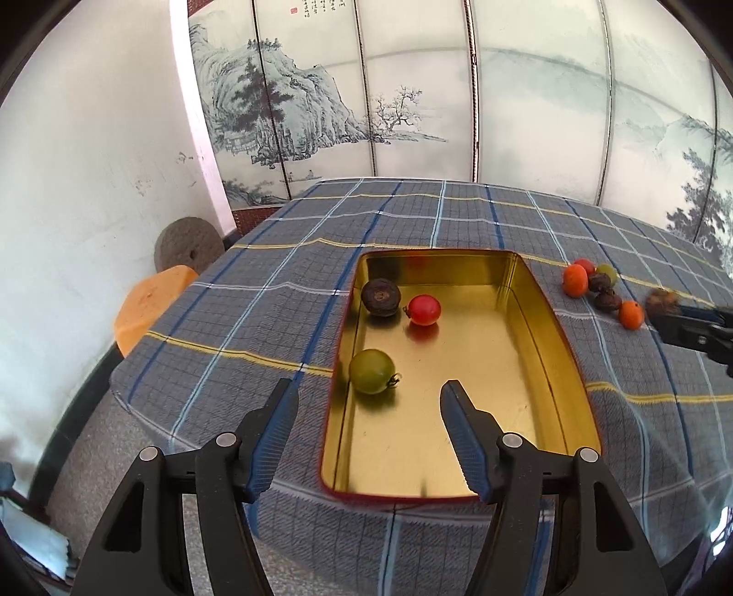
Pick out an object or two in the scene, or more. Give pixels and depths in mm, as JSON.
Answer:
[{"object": "table", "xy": [275, 321], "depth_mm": 302}, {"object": "tray", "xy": [563, 339], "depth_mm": 183}]

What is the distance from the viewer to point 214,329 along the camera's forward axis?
1.001 ft

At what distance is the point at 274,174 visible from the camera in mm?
1345

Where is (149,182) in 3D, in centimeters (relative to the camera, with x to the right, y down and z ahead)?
(-118.5, -69.1, 106.3)

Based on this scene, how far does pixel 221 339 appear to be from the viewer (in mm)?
291

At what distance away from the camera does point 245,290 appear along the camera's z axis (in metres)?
0.358

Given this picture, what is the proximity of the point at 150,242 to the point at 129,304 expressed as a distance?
740mm

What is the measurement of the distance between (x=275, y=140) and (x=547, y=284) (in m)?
1.407

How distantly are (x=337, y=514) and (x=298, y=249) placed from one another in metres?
0.363

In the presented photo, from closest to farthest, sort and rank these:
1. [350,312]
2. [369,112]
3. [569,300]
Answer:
[350,312] < [569,300] < [369,112]

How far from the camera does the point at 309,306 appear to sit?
31.8 centimetres

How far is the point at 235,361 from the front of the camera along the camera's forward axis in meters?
0.262

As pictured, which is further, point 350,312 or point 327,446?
point 350,312

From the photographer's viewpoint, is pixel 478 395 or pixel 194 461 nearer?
pixel 194 461

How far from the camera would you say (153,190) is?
3.630ft

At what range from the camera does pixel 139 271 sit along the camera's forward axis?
1.142 meters

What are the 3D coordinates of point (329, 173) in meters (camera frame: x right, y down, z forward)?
(-0.187, -0.669, 1.256)

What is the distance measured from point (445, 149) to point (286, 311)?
0.917 metres
